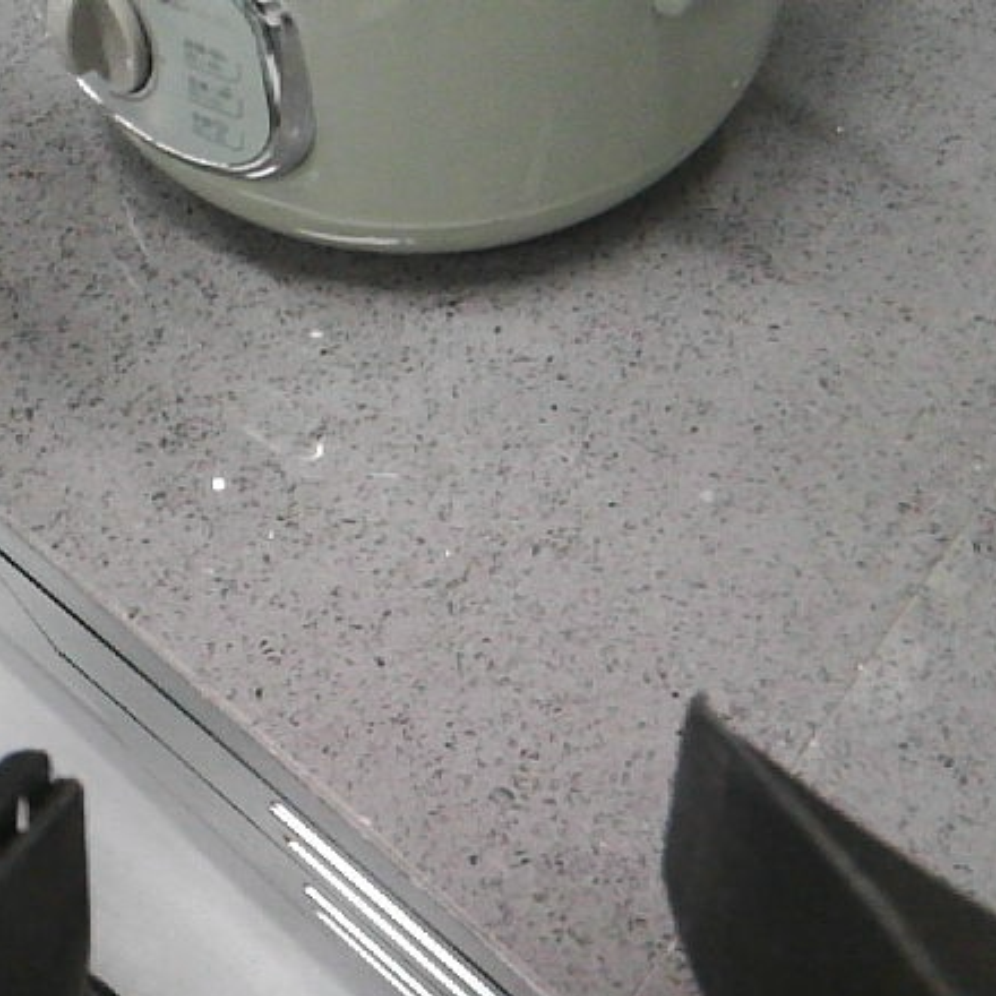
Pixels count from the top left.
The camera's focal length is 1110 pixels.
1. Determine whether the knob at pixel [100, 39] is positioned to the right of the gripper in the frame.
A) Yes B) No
B
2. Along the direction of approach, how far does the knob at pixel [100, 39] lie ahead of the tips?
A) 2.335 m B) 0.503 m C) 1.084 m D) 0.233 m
D
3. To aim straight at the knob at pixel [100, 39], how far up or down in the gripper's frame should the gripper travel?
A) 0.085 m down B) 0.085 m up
B
